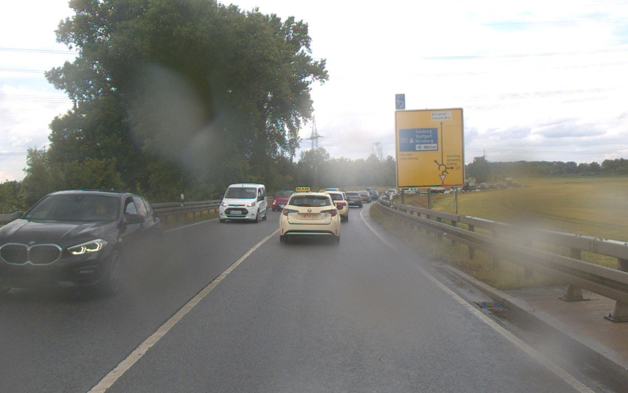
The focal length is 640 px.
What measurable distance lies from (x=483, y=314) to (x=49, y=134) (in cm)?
7302

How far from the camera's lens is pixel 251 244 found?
17842 millimetres

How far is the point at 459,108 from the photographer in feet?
125

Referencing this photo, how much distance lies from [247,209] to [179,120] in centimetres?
4035

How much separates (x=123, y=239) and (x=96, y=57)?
239 ft

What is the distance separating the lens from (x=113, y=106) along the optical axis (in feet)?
246

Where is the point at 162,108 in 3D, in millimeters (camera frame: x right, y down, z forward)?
(-16739, -9210, 71018)

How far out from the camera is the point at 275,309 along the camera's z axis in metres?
8.44

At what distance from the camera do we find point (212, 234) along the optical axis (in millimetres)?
21565

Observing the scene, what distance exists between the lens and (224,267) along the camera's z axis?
41.6 feet

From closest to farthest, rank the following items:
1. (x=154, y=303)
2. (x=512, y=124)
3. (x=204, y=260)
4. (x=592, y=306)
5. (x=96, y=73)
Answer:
(x=592, y=306), (x=154, y=303), (x=204, y=260), (x=512, y=124), (x=96, y=73)

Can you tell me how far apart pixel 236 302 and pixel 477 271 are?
15.7 feet

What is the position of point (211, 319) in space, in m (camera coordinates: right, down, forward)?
(-1.21, 1.38, 7.63)

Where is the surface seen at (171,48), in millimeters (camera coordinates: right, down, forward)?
(-15181, -14968, 68371)

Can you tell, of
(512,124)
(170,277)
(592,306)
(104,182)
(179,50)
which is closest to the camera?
(592,306)

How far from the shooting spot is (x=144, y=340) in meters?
6.41

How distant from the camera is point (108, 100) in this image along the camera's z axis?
77778 millimetres

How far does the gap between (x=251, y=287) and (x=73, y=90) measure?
2951 inches

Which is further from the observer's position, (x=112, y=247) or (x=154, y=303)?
(x=112, y=247)

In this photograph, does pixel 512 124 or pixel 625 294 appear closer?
pixel 625 294

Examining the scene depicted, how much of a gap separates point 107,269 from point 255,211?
20.7 m

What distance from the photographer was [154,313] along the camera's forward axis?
804 cm

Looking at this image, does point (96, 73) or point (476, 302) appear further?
point (96, 73)
